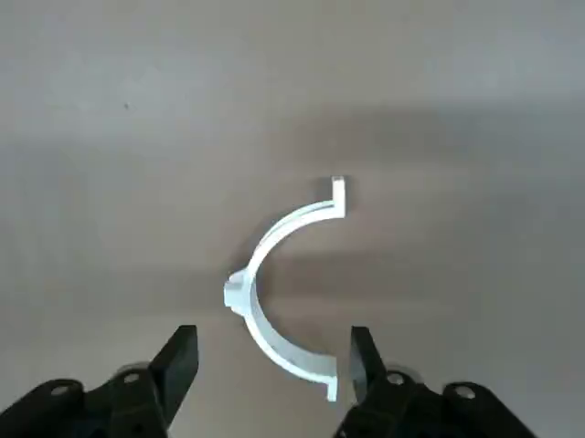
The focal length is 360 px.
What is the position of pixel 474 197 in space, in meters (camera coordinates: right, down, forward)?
(0.108, -0.016, 0.211)

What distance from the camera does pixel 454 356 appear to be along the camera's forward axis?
0.24 meters

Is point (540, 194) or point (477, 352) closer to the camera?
point (540, 194)

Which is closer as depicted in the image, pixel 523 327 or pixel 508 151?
pixel 508 151

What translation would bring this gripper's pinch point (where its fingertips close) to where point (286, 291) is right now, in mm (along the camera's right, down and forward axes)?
(3, -6, 77)

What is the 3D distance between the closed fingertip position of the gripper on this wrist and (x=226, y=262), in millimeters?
84

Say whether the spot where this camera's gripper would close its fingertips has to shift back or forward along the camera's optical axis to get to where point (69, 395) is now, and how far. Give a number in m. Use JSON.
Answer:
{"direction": "back", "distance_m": 0.060}

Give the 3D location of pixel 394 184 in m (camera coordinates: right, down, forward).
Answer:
(0.060, -0.023, 0.211)

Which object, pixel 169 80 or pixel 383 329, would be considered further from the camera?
pixel 383 329

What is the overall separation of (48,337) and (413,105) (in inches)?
11.19

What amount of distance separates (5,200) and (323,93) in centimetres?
20.6

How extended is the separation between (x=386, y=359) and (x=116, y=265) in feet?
0.63

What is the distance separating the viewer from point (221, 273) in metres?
0.23

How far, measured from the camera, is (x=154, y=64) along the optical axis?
19.4cm

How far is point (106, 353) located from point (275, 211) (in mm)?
160

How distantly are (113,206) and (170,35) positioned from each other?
0.348 ft

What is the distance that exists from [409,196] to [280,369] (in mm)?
148

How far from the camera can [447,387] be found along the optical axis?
0.10 meters

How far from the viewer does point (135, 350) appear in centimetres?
24.8

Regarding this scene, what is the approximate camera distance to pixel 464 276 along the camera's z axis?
0.23 metres

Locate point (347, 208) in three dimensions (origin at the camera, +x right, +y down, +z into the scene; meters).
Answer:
(0.033, -0.009, 0.216)

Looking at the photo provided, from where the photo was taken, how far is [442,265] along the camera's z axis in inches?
8.83

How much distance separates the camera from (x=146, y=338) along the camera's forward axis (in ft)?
0.80

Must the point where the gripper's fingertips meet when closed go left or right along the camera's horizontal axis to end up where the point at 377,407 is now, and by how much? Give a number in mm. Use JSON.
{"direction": "right", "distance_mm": 28}

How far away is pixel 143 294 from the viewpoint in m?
0.24
